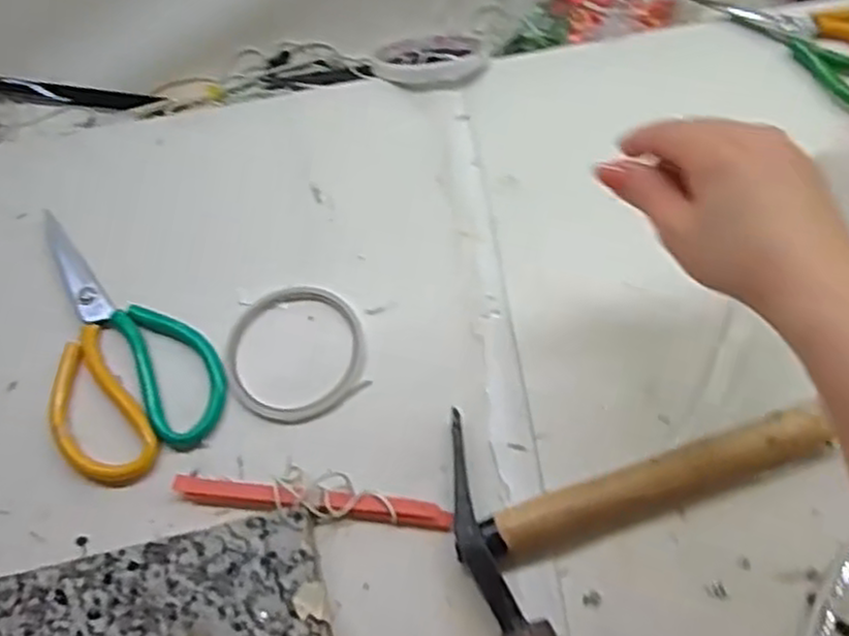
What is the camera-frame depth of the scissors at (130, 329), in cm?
48.7
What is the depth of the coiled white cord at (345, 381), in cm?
48.2
